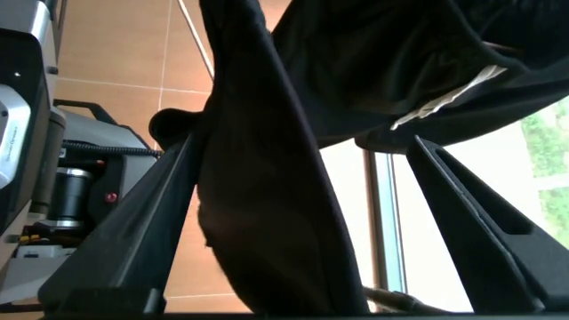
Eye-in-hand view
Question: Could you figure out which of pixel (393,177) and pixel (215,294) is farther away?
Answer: pixel (393,177)

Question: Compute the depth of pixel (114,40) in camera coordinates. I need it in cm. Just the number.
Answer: 125

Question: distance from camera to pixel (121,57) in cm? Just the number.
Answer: 124

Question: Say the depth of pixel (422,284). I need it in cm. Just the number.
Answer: 126

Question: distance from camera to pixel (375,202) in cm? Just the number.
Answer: 131

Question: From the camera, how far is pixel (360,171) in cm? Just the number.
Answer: 133

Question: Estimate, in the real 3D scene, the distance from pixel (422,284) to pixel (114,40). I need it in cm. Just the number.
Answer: 173

